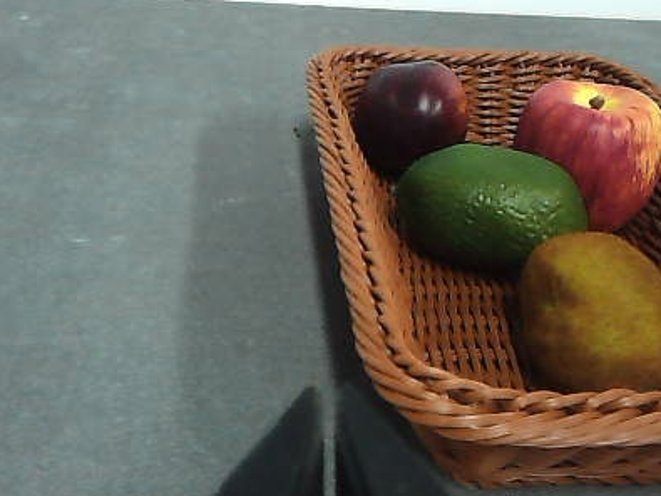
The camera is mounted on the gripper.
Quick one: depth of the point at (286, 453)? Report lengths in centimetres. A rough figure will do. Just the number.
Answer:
10
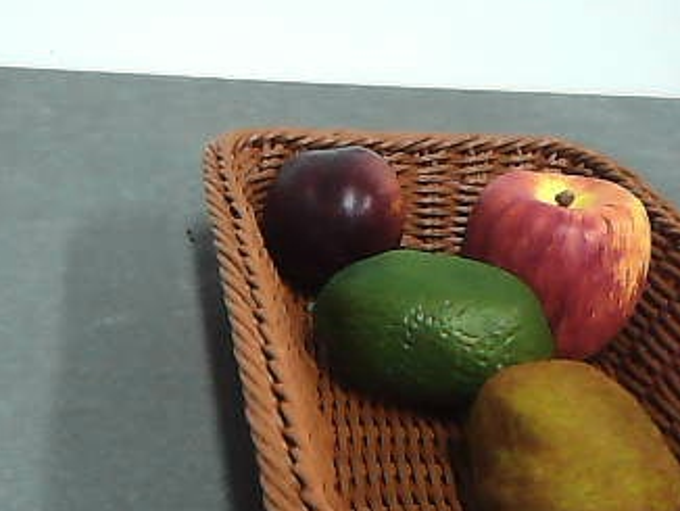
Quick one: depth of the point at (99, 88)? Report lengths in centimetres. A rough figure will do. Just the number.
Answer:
68
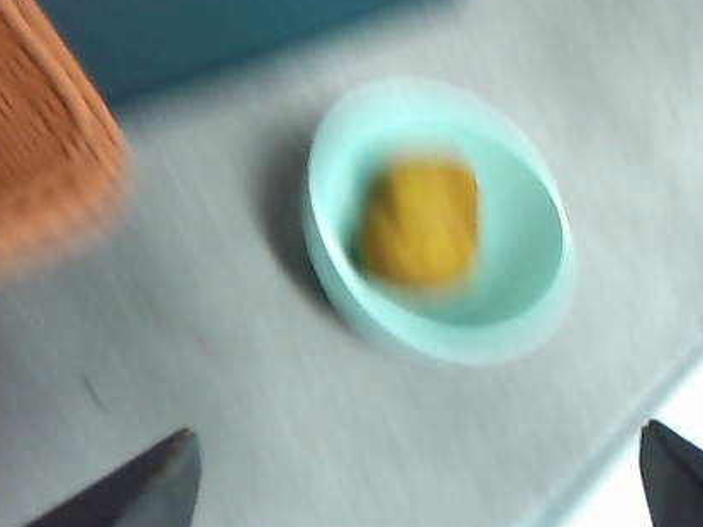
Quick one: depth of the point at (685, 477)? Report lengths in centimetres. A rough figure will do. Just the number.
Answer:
10
